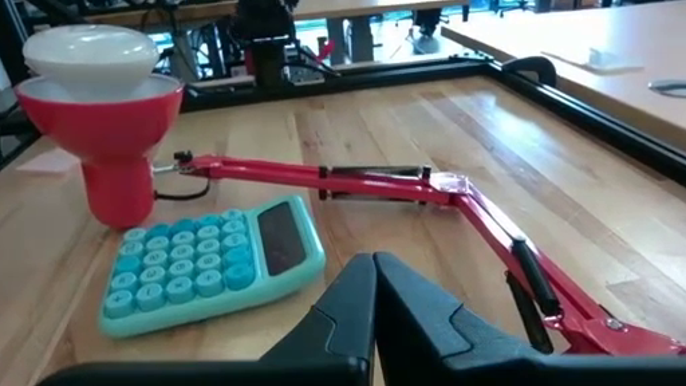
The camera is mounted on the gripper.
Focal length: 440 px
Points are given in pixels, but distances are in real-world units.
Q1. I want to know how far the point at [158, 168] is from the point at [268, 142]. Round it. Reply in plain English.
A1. Roughly 13cm.

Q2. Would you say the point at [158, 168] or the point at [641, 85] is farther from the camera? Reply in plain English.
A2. It's the point at [641, 85].

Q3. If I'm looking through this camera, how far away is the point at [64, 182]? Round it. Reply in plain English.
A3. That's 49cm.

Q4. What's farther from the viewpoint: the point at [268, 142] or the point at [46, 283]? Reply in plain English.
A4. The point at [268, 142], I'd say.

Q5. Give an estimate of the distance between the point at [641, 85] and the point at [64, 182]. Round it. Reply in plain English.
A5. They're about 75cm apart.

